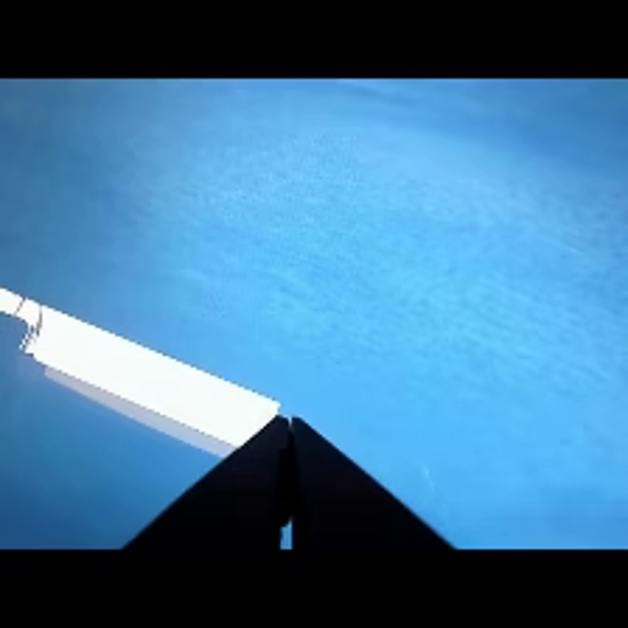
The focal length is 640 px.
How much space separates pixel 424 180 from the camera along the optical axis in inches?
14.20

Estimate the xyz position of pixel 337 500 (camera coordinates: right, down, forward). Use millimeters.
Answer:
(12, 27, 115)

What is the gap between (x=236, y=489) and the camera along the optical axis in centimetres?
12.0

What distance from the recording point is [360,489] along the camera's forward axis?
120mm

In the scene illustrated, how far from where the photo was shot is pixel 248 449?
14.0 centimetres

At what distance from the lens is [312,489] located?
12.2cm

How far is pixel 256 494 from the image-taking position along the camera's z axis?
118mm

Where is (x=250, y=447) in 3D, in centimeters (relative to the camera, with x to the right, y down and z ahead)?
(-0.5, 2.2, 14.2)

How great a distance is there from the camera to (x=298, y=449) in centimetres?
14.1

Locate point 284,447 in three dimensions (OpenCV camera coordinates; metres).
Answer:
(0.003, 0.022, 0.143)

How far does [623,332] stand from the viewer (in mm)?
342

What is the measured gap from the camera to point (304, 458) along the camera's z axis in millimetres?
137
